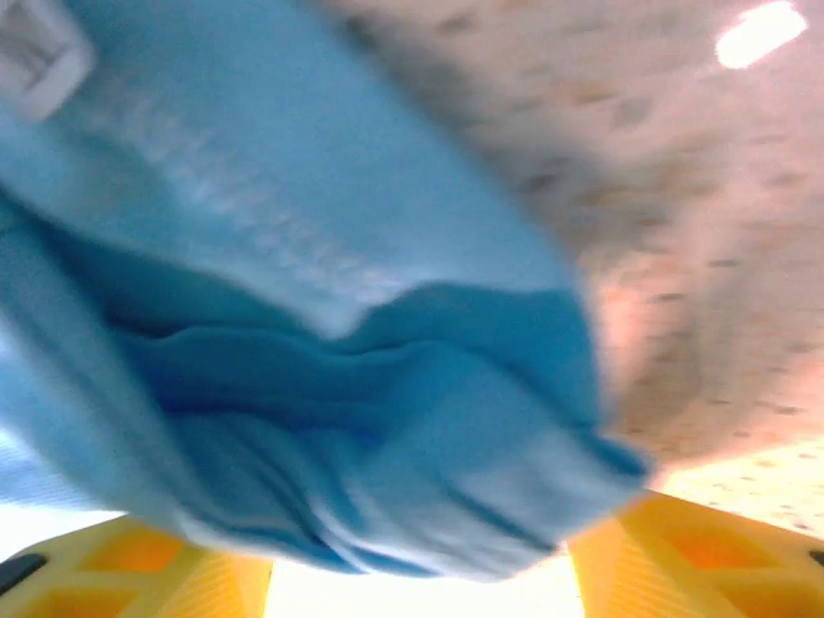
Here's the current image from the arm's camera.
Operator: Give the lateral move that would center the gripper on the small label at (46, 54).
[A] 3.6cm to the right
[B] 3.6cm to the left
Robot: [B]
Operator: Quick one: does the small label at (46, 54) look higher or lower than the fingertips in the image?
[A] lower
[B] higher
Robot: [B]
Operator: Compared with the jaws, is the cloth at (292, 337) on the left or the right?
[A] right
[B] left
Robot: [B]
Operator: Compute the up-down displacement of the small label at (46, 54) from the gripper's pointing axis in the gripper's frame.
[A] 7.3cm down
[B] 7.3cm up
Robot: [B]
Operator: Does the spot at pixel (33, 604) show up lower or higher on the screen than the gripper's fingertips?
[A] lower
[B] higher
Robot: [A]
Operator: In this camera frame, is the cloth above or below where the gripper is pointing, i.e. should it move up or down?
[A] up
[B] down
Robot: [A]
